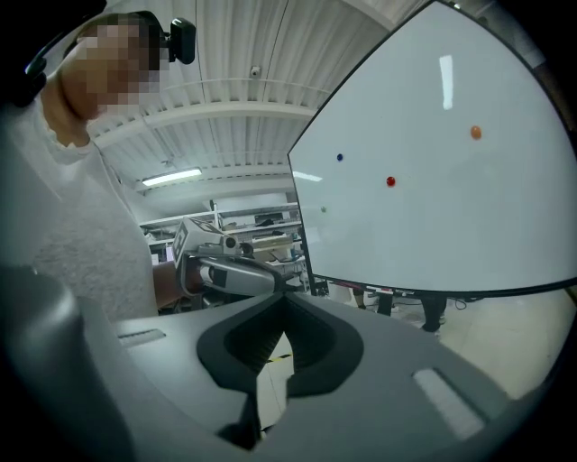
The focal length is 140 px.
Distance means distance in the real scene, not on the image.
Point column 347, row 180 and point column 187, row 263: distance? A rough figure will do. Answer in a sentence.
The vector from point column 347, row 180 to point column 187, row 263 has a length of 0.6 metres.
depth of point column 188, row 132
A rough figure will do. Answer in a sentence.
The estimated depth of point column 188, row 132 from the camera is 1.5 metres.
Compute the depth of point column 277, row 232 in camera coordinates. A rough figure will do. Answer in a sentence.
The camera sees point column 277, row 232 at a depth of 2.8 metres.
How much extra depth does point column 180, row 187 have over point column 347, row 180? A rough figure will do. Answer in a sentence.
Measured from the camera, point column 180, row 187 sits behind point column 347, row 180 by 2.1 metres.
